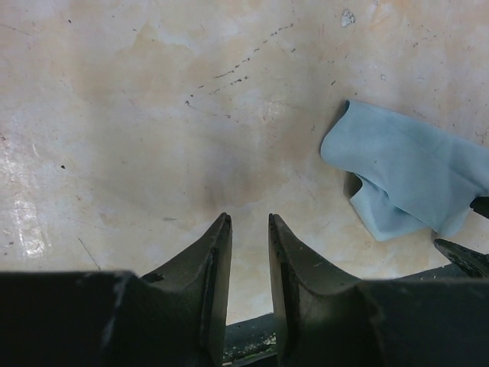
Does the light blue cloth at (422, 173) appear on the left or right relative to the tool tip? right
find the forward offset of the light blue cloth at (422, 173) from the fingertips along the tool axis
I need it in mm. 46 mm
